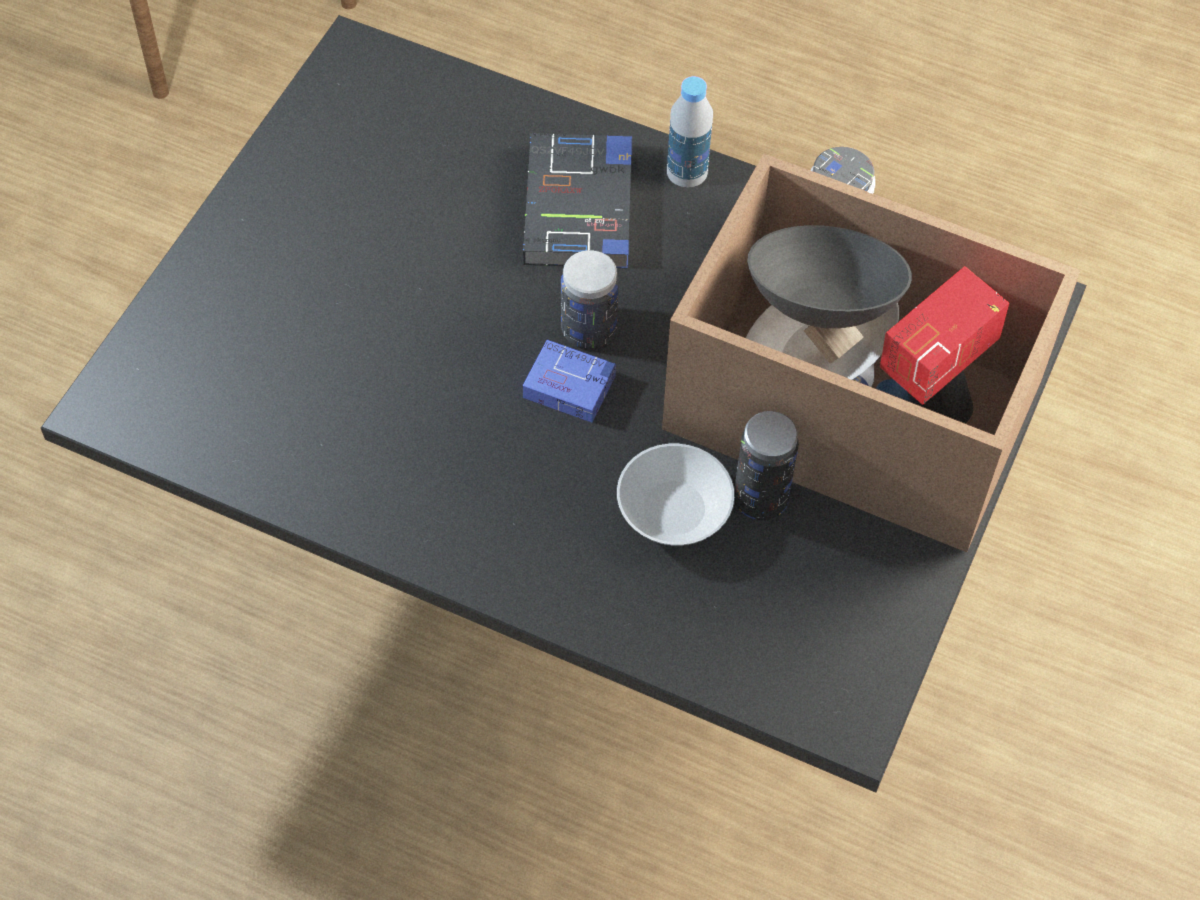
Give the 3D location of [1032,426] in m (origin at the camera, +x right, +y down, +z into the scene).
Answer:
(0.681, -0.037, 3.226)

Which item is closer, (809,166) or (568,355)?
(568,355)

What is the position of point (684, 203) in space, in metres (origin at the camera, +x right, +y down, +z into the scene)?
(0.107, -0.311, 2.585)

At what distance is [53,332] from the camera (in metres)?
3.291

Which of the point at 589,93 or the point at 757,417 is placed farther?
the point at 589,93

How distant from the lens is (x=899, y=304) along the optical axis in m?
2.432

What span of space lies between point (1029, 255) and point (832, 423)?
0.293 m

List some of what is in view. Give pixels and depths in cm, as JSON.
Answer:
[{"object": "block", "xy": [833, 340], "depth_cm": 229.3}, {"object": "book", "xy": [577, 198], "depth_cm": 255.0}]

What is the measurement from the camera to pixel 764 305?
2.499 meters

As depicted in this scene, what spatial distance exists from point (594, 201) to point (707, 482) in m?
0.418

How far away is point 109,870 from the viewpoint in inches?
110.92

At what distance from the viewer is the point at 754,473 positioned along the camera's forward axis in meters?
2.258

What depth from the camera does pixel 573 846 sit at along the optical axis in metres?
2.846

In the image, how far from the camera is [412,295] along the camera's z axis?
2.502m

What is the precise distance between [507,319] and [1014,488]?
1037 mm

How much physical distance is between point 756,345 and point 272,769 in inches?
43.18

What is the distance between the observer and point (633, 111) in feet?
11.670

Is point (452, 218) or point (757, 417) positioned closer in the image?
point (757, 417)
